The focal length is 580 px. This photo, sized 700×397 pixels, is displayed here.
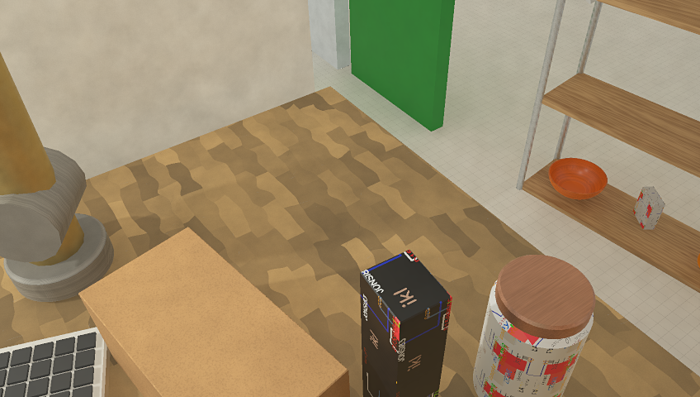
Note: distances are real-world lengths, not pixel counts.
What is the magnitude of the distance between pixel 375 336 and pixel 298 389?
6.8cm

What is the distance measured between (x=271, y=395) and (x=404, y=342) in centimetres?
11.0

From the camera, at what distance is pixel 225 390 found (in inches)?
16.03

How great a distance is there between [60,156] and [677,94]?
1.995 m

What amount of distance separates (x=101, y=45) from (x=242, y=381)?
506 mm

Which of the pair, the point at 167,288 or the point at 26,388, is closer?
the point at 167,288

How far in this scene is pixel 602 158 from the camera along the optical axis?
68.01 inches

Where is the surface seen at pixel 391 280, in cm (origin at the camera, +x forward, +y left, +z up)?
(36.7, -2.6, -5.2)

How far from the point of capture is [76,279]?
58.4 centimetres

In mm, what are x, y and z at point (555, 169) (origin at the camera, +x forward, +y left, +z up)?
(1629, -577, 80)

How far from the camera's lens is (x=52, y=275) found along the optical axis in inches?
22.62

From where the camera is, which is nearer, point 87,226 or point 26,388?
point 26,388

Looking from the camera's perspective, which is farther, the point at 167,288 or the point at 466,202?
the point at 466,202

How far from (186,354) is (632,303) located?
3.932 feet

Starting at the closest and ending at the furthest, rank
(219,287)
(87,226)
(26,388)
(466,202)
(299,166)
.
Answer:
(219,287) < (26,388) < (87,226) < (466,202) < (299,166)

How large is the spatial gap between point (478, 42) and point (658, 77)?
0.654m

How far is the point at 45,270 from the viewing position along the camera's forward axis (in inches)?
22.82

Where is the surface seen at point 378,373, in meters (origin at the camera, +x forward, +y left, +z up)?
(0.417, -0.021, -0.126)

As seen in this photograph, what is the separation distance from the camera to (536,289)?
0.419m

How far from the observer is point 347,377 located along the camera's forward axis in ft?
1.387

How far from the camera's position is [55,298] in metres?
0.587

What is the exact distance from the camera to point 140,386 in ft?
1.595

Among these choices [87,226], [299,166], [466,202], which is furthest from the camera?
[299,166]
